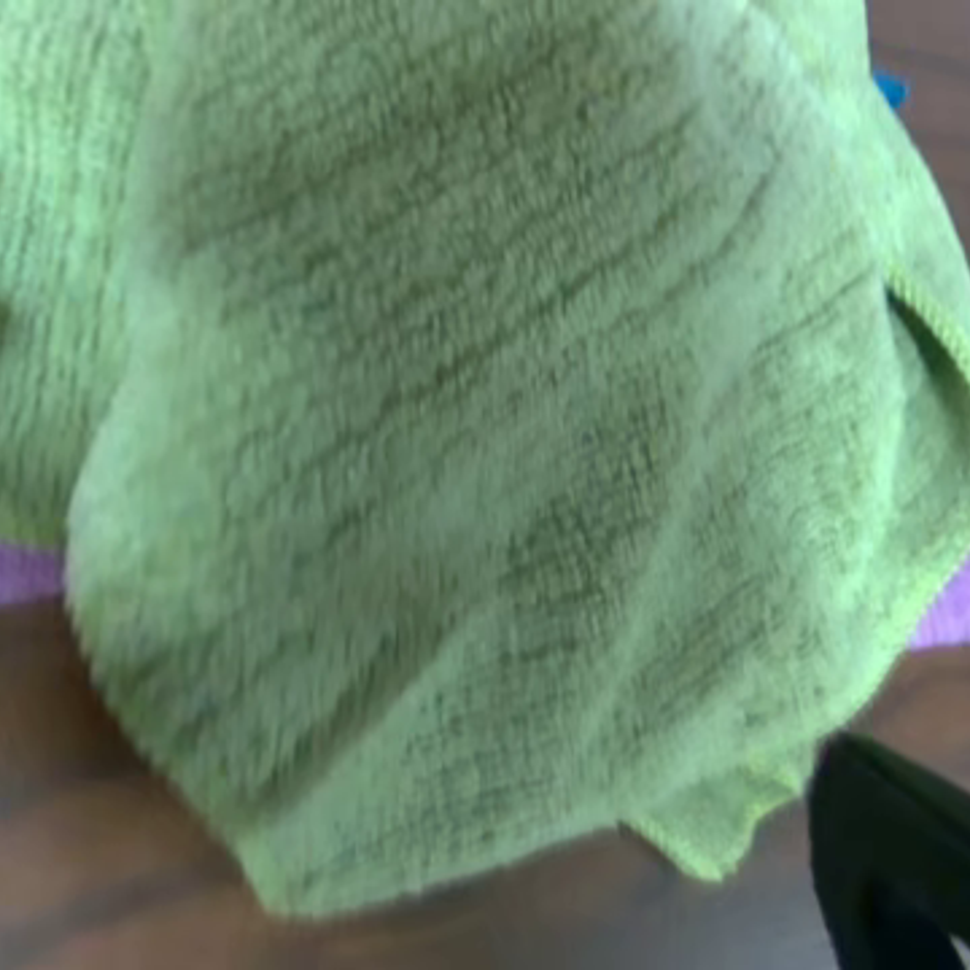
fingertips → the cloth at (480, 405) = 4.9 centimetres
